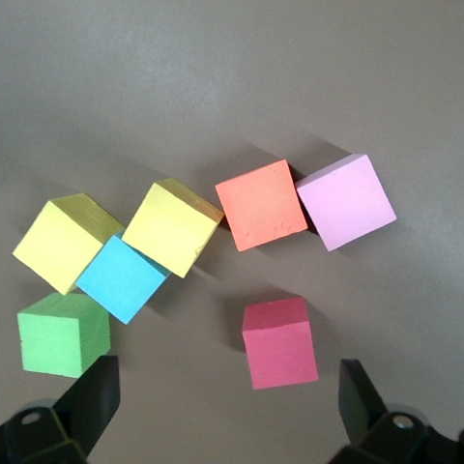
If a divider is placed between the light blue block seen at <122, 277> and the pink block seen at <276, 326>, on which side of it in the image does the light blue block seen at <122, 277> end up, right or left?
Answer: left
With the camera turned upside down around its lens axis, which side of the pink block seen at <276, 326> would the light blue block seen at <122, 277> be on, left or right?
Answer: right
